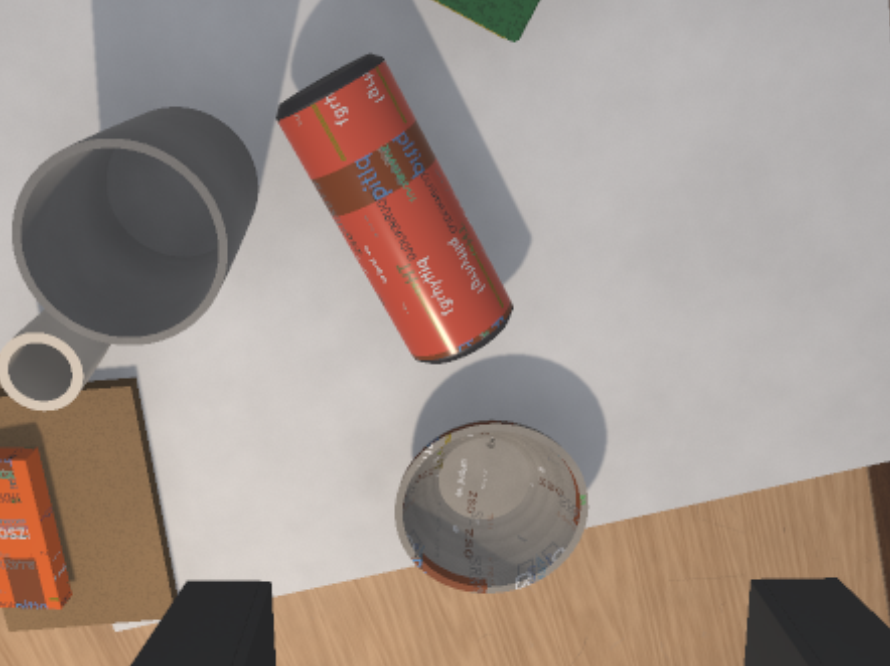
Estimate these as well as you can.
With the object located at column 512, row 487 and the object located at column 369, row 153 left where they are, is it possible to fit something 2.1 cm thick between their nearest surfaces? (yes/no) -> Yes
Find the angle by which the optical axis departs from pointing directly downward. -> 21 deg
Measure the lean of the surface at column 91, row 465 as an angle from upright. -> 90 deg
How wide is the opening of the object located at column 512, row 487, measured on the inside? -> 8.8 cm
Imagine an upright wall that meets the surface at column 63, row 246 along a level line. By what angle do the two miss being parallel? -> 1 deg
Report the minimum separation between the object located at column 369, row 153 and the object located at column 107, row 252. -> 2.2 cm
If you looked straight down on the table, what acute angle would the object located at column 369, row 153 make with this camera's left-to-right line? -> 63 deg
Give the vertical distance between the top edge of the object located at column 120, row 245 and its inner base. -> 10.5 cm
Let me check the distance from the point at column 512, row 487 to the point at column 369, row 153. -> 20.5 cm
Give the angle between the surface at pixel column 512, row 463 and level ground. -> 1 deg
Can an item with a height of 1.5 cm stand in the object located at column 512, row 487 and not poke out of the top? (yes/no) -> Yes
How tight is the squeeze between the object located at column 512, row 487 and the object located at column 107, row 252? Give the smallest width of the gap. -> 13.0 cm
